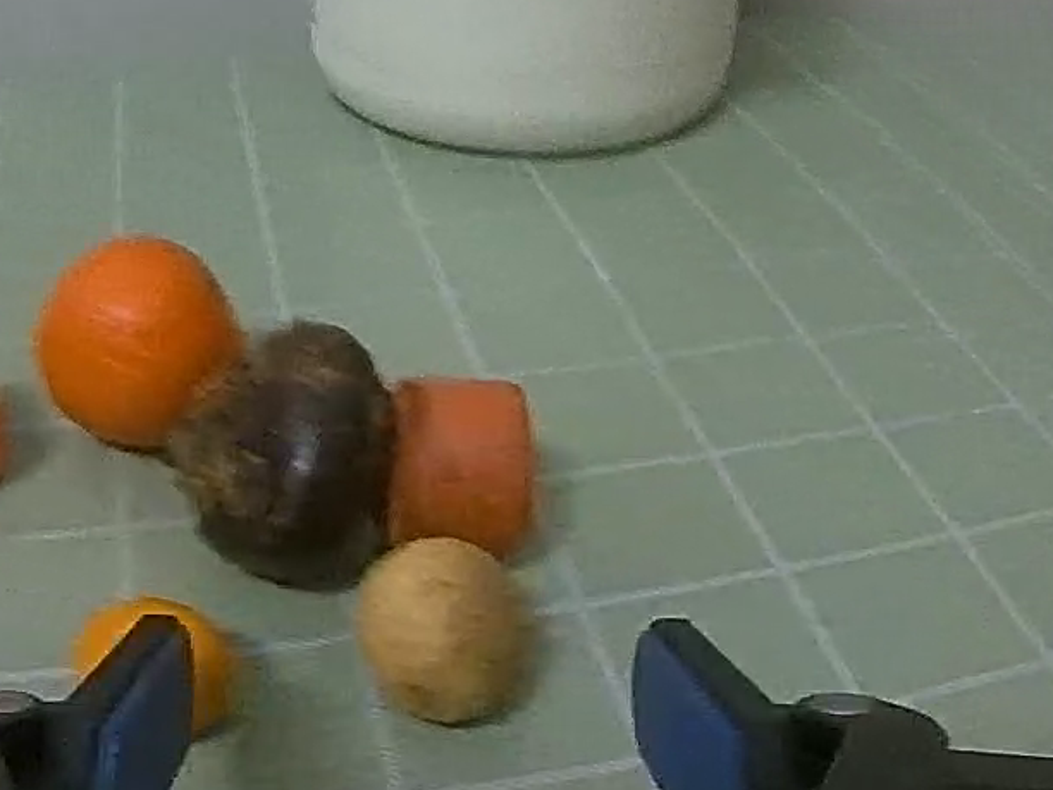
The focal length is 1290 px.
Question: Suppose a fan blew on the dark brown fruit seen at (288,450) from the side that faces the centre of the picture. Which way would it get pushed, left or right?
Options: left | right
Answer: left

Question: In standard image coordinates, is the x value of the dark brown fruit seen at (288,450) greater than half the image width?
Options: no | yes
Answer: no

